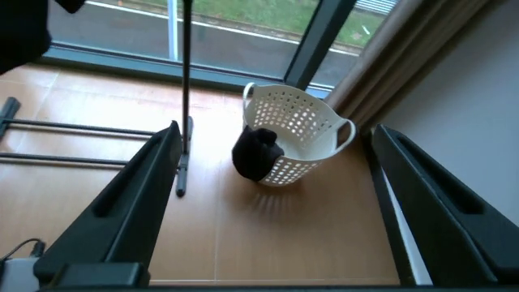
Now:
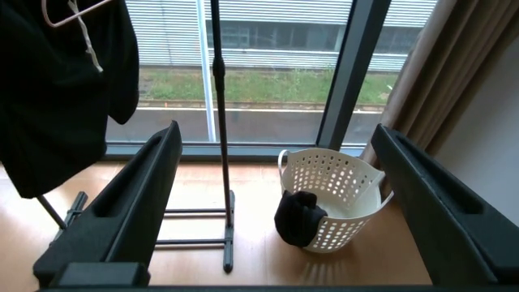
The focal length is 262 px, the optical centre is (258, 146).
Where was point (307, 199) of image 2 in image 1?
[267, 137]
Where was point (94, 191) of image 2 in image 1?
[28, 99]
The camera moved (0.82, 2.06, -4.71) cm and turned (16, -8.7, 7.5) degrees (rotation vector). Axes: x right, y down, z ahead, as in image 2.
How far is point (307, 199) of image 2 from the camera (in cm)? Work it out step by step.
In image 1: (267, 137)
Lens distortion: small
With the camera's turn undone = (267, 137) rotated by (-16, 8.7, -7.5) degrees = (312, 208)
Parallax in y = 208 - 199 = 9 px, too small to triangulate
Estimated depth ~ 107.5 cm
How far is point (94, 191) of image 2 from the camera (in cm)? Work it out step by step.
In image 1: (28, 99)
Lens distortion: small
With the camera's turn undone = (28, 99) rotated by (-16, 8.7, -7.5) degrees = (91, 199)
Parallax in y = 199 - 191 = 8 px, too small to triangulate
Estimated depth ~ 140.9 cm
